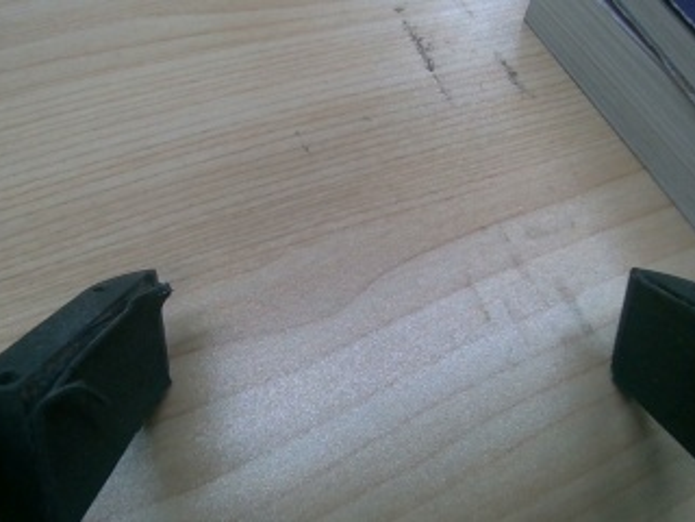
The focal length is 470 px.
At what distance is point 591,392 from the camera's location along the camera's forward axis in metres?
0.096

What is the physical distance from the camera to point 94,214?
4.50 inches

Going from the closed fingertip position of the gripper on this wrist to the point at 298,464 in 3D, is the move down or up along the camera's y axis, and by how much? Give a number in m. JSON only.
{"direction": "down", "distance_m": 0.031}

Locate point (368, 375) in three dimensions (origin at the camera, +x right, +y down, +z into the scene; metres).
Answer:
(0.004, 0.023, 0.097)

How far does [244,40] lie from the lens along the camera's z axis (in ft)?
0.465

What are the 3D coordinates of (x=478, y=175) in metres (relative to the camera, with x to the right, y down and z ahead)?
(0.033, -0.022, 0.120)

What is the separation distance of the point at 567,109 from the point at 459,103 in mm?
30

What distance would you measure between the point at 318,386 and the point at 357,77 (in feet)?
0.287

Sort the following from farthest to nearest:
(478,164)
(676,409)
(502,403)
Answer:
(478,164) → (502,403) → (676,409)

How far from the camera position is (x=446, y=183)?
11.8cm

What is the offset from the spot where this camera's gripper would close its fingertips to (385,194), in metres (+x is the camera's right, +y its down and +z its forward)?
(0.002, -0.024, 0.003)

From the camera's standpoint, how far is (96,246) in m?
0.110

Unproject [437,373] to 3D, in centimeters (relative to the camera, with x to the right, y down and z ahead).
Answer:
(1.8, 2.3, 9.7)

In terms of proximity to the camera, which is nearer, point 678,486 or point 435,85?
point 678,486

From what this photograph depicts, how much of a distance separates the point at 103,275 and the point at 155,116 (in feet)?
0.158

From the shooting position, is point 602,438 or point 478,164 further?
point 478,164

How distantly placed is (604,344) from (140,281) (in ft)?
0.305

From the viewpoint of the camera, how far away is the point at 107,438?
67mm

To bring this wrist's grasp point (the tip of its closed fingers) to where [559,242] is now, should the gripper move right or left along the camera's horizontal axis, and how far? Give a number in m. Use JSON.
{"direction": "right", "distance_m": 0.042}

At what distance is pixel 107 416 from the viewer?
0.067 meters

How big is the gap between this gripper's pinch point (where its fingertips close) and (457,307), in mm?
20

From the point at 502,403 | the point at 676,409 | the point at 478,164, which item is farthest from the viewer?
the point at 478,164

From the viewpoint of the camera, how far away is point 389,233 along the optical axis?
11.2 cm

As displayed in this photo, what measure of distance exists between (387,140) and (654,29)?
0.065m

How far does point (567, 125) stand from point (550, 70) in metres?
0.021

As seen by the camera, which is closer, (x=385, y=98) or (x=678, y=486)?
(x=678, y=486)

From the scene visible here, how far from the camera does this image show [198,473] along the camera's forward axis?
0.089 metres
